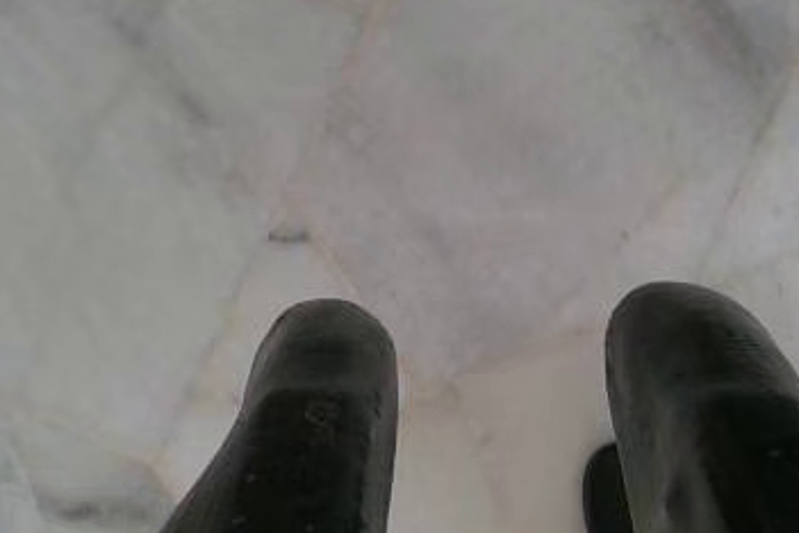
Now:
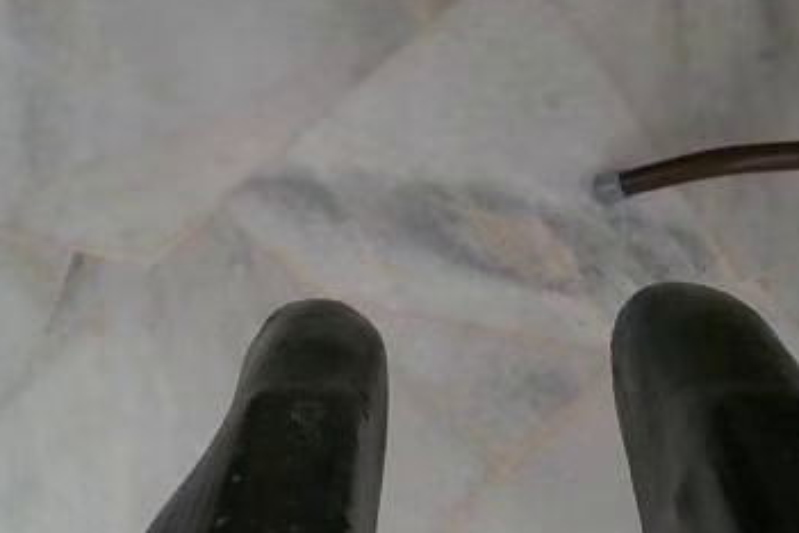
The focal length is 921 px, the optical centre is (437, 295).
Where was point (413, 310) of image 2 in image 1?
out of view
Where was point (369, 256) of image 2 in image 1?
out of view
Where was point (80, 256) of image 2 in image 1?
out of view
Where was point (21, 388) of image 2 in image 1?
out of view
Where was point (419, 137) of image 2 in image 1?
out of view
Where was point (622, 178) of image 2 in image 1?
out of view
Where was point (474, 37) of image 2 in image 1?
out of view
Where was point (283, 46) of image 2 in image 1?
out of view
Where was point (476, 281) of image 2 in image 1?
out of view
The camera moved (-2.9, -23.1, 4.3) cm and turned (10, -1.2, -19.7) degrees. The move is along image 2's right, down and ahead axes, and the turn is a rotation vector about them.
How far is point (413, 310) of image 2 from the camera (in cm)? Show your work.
Match in image 1: out of view, so can't triangulate
Estimated depth ≈ 74.8 cm
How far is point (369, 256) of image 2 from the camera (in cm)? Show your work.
Match in image 1: out of view, so can't triangulate
Estimated depth ≈ 76.4 cm
